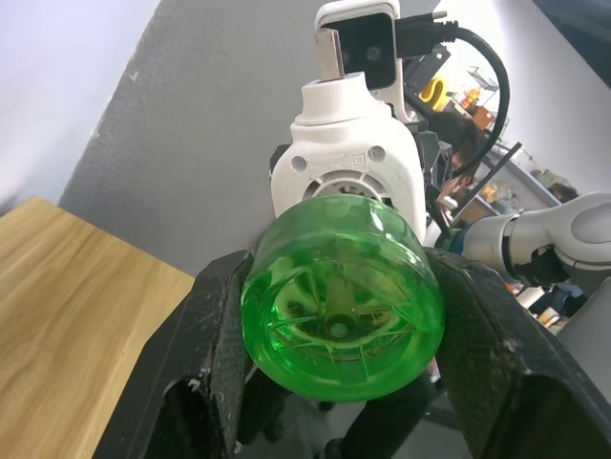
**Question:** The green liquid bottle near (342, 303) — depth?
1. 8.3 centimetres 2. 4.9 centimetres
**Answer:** 1

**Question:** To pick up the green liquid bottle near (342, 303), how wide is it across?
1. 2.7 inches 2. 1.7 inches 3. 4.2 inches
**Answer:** 2

